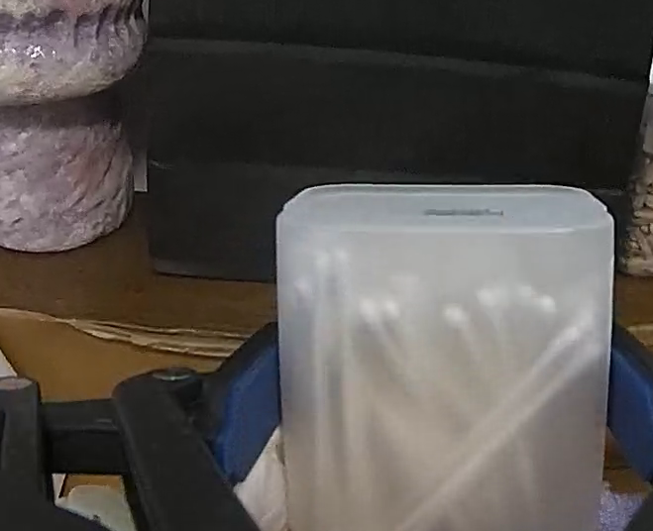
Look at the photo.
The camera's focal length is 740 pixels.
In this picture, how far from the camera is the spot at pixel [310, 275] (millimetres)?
126 millimetres.
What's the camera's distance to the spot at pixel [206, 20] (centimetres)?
34.4 centimetres.
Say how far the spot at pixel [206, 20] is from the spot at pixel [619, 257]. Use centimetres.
26.9 centimetres.
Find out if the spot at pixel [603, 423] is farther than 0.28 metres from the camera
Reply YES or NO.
NO.
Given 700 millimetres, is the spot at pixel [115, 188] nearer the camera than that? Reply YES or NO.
YES.
